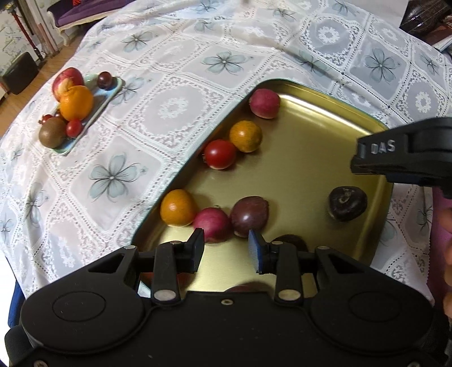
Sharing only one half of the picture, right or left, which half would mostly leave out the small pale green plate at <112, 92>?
right
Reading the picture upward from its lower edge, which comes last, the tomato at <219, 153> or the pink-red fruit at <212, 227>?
the tomato
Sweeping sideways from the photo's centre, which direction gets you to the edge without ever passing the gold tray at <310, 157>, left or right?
left
